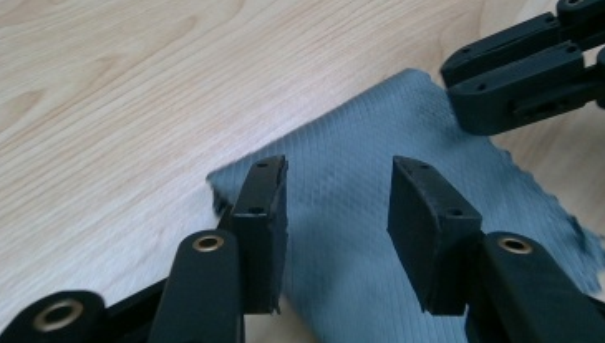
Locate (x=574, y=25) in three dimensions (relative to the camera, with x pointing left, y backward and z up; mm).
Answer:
(-93, -120, 50)

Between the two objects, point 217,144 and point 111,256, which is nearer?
point 111,256

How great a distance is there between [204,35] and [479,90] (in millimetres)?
137

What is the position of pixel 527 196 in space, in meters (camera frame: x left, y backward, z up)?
(-0.094, -0.148, -0.010)

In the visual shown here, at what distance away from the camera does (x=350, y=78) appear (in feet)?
0.60

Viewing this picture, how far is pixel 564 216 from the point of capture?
0.472 ft

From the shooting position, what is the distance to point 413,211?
83 mm

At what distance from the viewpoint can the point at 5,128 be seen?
5.85 inches

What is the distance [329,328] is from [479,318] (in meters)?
0.06

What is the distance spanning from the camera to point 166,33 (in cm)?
18.5

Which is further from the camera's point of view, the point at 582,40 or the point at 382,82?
the point at 382,82

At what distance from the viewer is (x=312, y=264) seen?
0.371 ft

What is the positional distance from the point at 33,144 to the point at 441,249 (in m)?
0.16

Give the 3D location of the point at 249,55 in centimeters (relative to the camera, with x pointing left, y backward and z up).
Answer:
(2.7, -18.4, 6.0)

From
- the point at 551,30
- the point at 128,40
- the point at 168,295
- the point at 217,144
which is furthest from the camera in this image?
the point at 128,40

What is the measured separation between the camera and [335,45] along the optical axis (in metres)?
0.20

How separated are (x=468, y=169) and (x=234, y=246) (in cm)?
11.8

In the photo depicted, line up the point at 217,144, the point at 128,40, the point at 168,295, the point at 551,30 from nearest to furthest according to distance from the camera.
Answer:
the point at 168,295, the point at 551,30, the point at 217,144, the point at 128,40

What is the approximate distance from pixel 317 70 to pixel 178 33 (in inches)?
2.98

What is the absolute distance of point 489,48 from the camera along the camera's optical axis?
5.10 inches

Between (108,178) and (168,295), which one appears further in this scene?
(108,178)

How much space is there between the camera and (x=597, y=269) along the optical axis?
139 millimetres

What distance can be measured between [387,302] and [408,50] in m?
0.14
